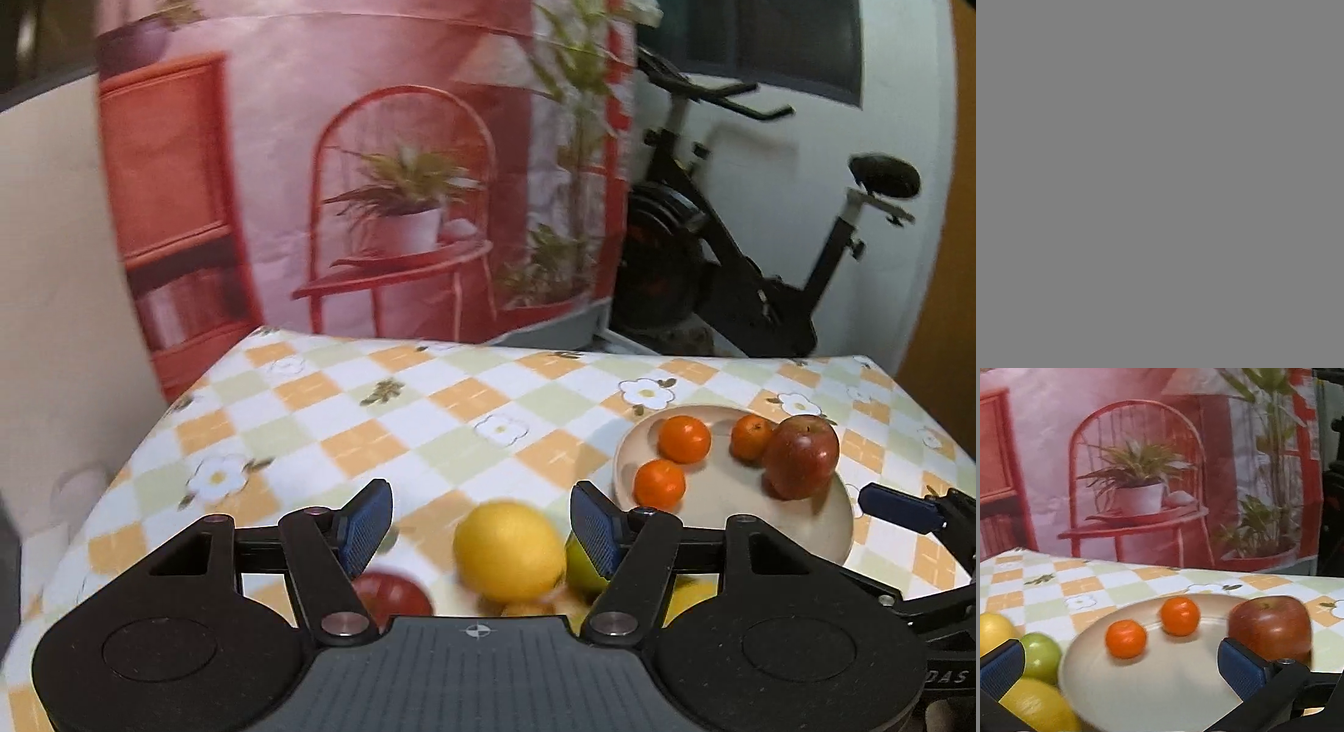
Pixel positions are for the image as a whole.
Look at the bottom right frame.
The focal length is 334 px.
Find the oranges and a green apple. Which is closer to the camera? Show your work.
Oranges: pixel (1125, 638), depth ≈ 27.7 cm
Green apple: pixel (1041, 656), depth ≈ 24.9 cm
Depths: 24.9 < 27.7
Closer to the camera: green apple
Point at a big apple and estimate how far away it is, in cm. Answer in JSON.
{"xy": [1270, 627], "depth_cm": 20.5}
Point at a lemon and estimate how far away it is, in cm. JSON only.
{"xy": [988, 634], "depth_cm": 26.8}
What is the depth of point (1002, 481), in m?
0.841
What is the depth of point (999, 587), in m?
0.501
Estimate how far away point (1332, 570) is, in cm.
117.8
